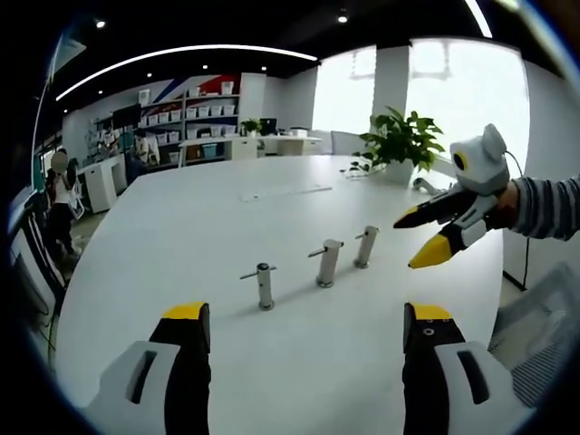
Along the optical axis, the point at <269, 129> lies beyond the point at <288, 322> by three hundred seventeen centimetres.
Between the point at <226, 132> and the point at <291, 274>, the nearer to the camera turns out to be the point at <291, 274>.
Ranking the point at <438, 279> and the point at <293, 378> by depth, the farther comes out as the point at <438, 279>.
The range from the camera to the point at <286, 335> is eighteen centimetres.
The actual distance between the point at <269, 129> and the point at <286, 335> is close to three hundred seventy-six centimetres.
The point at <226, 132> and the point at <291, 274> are five hundred three centimetres apart.
